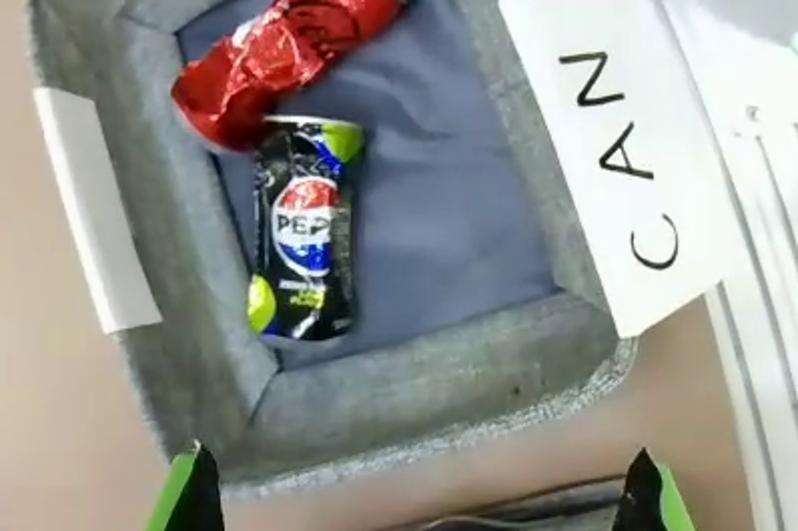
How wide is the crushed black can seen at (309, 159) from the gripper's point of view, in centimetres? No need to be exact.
4 centimetres
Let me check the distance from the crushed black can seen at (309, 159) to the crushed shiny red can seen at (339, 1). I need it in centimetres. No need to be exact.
8 centimetres
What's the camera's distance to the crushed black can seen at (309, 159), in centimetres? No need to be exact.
34 centimetres
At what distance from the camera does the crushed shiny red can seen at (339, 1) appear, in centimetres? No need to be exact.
33 centimetres
